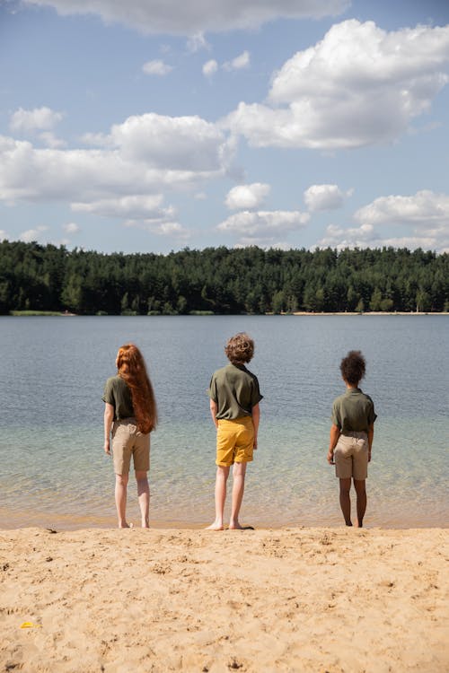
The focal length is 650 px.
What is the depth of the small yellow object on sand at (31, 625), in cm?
477.0
